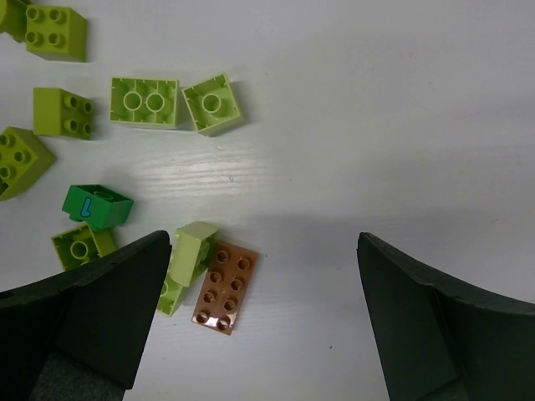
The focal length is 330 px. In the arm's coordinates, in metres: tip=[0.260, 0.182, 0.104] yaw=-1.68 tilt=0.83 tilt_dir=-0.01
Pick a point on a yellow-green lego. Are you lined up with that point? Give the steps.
Yellow-green lego: pixel (25, 158)
Where the gripper would land if lowered straight down: (281, 218)
Gap right in the picture ~ -0.179 m
Gap up in the picture ~ 0.043 m
Picture right, in the arm's axes = (cos(yaw), sin(yaw)) = (cos(-1.68), sin(-1.68)) = (-0.109, -0.994)
Picture up, in the arm's axes = (-sin(yaw), cos(yaw)) = (0.994, -0.109)
Move = gap right * picture right + gap up * picture up = -0.179 * (-0.109, -0.994) + 0.043 * (0.994, -0.109) = (0.062, 0.173) m
New position = tip + move = (0.260, 0.182) + (0.062, 0.173) = (0.322, 0.355) m
Length of the move = sqrt(0.062**2 + 0.173**2) = 0.184 m
Lined up (within 0.02 m)? 0.184 >= 0.02, so no
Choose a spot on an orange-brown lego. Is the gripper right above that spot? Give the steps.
Orange-brown lego: pixel (229, 273)
Where the gripper would land if lowered straight down: (281, 218)
Gap right in the picture ~ -0.037 m
Gap up in the picture ~ -0.040 m
Picture right, in the arm's axes = (cos(yaw), sin(yaw)) = (cos(-1.68), sin(-1.68)) = (-0.109, -0.994)
Picture up, in the arm's axes = (-sin(yaw), cos(yaw)) = (0.994, -0.109)
Move = gap right * picture right + gap up * picture up = -0.037 * (-0.109, -0.994) + (-0.040) * (0.994, -0.109) = (-0.036, 0.041) m
New position = tip + move = (0.260, 0.182) + (-0.036, 0.041) = (0.224, 0.223) m
Length of the move = sqrt((-0.036)**2 + 0.041**2) = 0.055 m
Lined up (within 0.02 m)? 0.055 >= 0.02, so no
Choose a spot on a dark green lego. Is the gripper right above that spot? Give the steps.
Dark green lego: pixel (97, 205)
Where the gripper would land if lowered straight down: (281, 218)
Gap right in the picture ~ -0.120 m
Gap up in the picture ~ 0.011 m
Picture right, in the arm's axes = (cos(yaw), sin(yaw)) = (cos(-1.68), sin(-1.68)) = (-0.109, -0.994)
Picture up, in the arm's axes = (-sin(yaw), cos(yaw)) = (0.994, -0.109)
Move = gap right * picture right + gap up * picture up = -0.120 * (-0.109, -0.994) + 0.011 * (0.994, -0.109) = (0.024, 0.118) m
New position = tip + move = (0.260, 0.182) + (0.024, 0.118) = (0.284, 0.300) m
Length of the move = sqrt(0.024**2 + 0.118**2) = 0.120 m
Lined up (within 0.02 m)? 0.120 >= 0.02, so no
